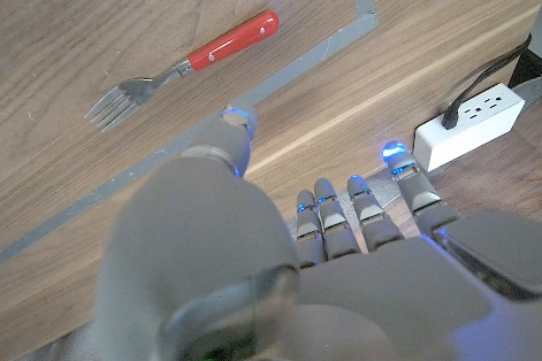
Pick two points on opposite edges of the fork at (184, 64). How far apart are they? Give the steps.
Actual span ~ 19.8 cm
Endpoints: (91, 119), (274, 13)
Span in the image = sqrt((274 - 91)**2 + (119 - 13)**2) = 211 px
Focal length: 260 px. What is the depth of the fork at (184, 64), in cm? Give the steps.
Depth = focal length * actual span / span in the image = 260 * 19.8 / 211 = 24.4 cm
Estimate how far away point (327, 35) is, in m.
0.26
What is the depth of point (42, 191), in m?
0.30
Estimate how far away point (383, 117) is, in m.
0.38
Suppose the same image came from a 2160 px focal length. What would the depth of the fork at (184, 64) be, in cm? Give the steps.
Depth = focal length * actual span / span in the image = 2160 * 19.8 / 211 = 202.7 cm
